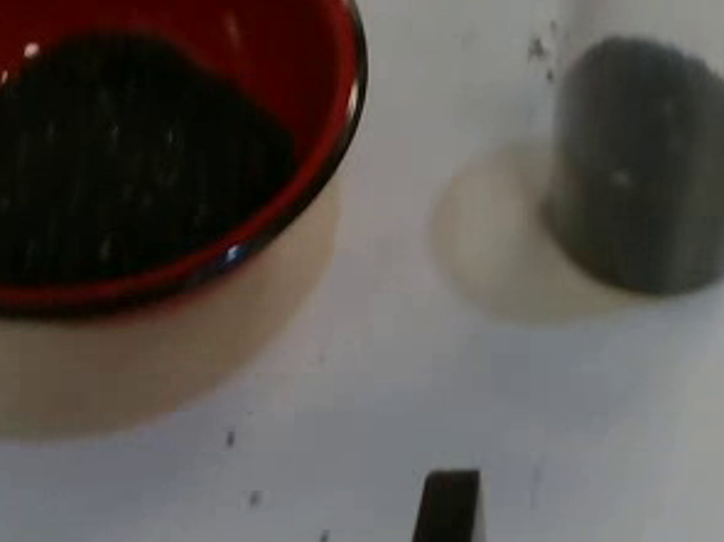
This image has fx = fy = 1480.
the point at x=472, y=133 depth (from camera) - 46.6 cm
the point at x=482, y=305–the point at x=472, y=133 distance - 6.1 cm
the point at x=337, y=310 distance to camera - 44.2 cm
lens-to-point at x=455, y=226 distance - 45.0 cm
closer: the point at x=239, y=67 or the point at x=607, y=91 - The point at x=607, y=91
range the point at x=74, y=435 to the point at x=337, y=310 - 8.1 cm
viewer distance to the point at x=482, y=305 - 43.8 cm
